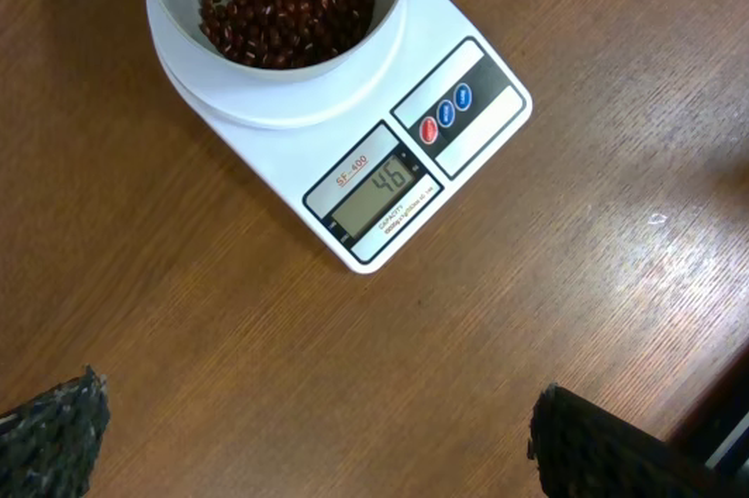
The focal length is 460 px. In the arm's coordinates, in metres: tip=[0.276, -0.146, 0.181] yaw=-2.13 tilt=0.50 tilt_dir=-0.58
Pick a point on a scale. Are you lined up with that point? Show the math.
Scale: at (365, 139)
Going straight down, the gripper lands at: (322, 311)
Offset right in the image ~ 0.024 m
Offset up in the image ~ 0.103 m
Image right, in the arm's axes = (cos(yaw), sin(yaw)) = (cos(-2.13), sin(-2.13)) = (-0.531, -0.848)
Image up, in the arm's axes = (-sin(yaw), cos(yaw)) = (0.848, -0.531)
Move = offset right * image right + offset up * image up = 0.024 * (-0.531, -0.848) + 0.103 * (0.848, -0.531) = (0.075, -0.075) m
Goal = tip + move = (0.276, -0.146) + (0.075, -0.075) = (0.351, -0.221) m
Length of the move = sqrt(0.075**2 + (-0.075)**2) = 0.106 m
Lined up (within 0.02 m)? 0.106 >= 0.02, so no
